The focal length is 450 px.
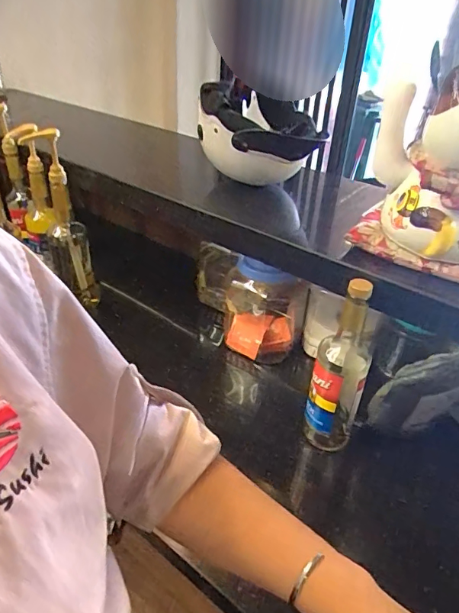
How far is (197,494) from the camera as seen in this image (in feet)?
1.242

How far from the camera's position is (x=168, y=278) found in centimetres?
108.1

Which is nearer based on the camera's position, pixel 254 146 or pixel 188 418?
pixel 188 418

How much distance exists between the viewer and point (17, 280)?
0.242 meters

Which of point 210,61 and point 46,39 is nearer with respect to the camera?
point 46,39

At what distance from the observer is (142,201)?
843 millimetres

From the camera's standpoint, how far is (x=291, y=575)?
349 millimetres

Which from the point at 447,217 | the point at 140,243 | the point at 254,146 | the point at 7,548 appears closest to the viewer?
the point at 7,548

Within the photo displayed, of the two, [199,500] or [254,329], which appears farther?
[254,329]

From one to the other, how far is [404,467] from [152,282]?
2.214 ft

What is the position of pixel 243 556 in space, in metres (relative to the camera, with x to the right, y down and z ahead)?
(0.011, 0.201, 0.363)

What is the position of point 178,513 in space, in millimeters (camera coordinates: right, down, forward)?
(-43, 172, 377)

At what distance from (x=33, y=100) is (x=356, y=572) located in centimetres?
158.8

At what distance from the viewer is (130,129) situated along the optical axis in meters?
1.387

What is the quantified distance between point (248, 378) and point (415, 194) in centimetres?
50.1

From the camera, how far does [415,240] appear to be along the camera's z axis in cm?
59.7

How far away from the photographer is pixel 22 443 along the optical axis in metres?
0.201

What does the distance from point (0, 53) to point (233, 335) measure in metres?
1.236

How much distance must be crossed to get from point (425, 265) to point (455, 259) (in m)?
0.037

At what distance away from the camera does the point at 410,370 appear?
0.552 meters

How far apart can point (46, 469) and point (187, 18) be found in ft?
6.708

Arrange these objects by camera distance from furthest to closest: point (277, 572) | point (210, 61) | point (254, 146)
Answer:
point (210, 61)
point (254, 146)
point (277, 572)

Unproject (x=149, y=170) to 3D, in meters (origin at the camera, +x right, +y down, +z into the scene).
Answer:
(-0.252, -0.429, 1.424)
